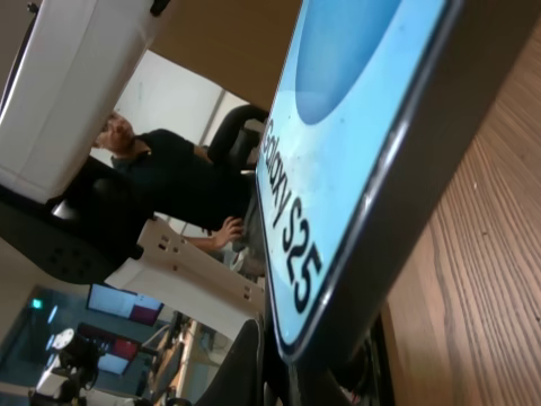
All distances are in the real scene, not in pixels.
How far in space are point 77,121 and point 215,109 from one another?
270.9 centimetres

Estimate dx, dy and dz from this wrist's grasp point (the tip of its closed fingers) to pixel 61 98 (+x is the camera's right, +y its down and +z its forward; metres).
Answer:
(-0.136, -0.102, 0.141)

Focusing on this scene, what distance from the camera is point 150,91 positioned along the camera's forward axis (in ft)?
9.11

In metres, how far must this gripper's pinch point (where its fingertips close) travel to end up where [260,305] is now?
0.32

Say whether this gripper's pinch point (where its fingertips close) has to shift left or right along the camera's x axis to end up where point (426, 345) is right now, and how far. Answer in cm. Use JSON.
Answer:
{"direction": "right", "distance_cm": 18.1}

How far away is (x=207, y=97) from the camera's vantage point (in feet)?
9.25

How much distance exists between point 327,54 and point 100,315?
2660mm

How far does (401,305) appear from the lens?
0.48m

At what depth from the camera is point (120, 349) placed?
246.3cm

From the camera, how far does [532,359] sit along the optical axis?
0.31 metres

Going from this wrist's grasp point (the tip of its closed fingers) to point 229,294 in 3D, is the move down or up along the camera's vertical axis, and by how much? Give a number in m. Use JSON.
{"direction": "down", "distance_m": 0.060}

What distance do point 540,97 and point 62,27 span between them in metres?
0.46

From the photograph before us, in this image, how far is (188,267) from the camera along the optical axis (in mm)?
357

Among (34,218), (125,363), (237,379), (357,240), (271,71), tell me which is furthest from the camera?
(125,363)

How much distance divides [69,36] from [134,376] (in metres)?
2.82

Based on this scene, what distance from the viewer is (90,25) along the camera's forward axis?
0.21 m

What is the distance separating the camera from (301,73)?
0.09m

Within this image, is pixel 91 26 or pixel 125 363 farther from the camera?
pixel 125 363

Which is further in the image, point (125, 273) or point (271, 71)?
point (271, 71)

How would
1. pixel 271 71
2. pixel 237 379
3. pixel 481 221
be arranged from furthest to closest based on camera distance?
1. pixel 271 71
2. pixel 481 221
3. pixel 237 379

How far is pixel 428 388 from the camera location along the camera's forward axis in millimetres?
397

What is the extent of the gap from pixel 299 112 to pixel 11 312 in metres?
4.70

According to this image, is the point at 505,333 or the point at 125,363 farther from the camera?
the point at 125,363

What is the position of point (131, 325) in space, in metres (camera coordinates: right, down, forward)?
(-0.910, 0.801, 2.400)

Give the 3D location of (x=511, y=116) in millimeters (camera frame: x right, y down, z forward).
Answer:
(283, -101, 421)

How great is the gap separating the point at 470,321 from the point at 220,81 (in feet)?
2.06

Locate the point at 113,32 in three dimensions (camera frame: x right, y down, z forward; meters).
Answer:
(-0.094, -0.102, 0.217)
